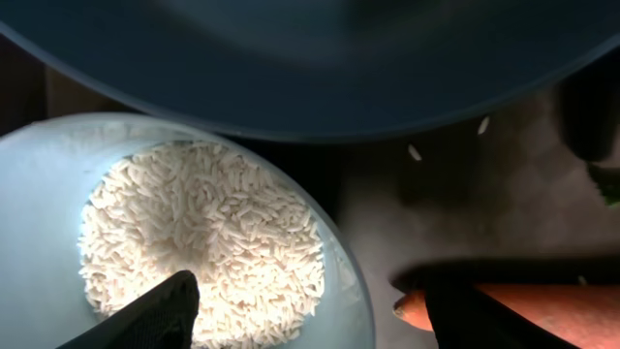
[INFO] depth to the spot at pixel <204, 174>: 108mm
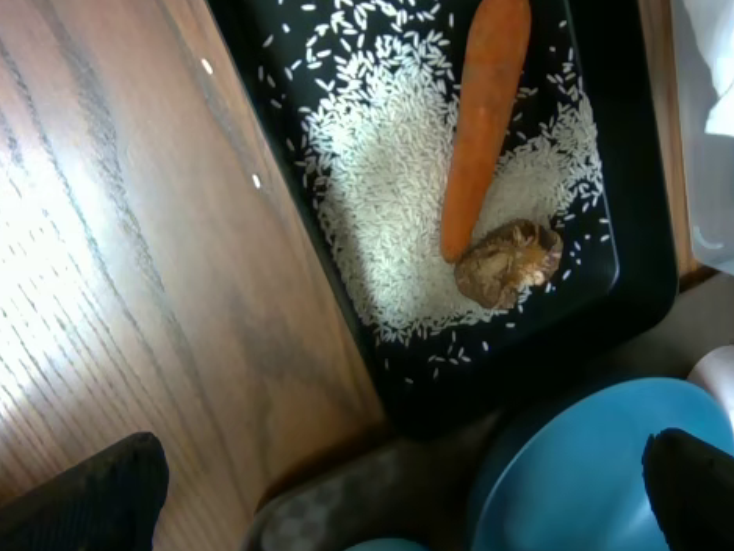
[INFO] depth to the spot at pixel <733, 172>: 286mm
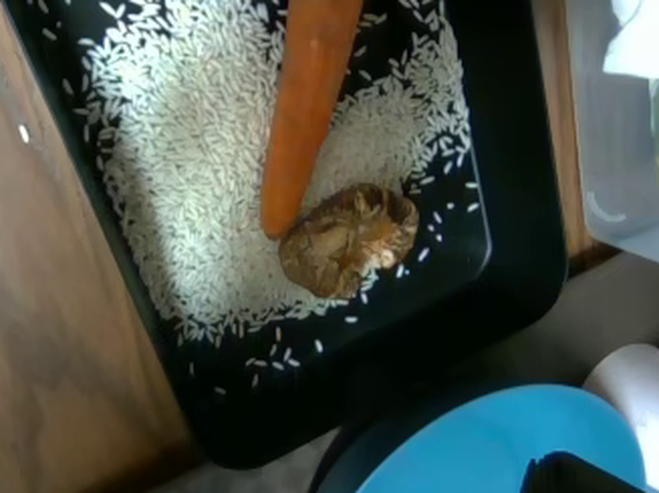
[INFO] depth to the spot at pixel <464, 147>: 323mm
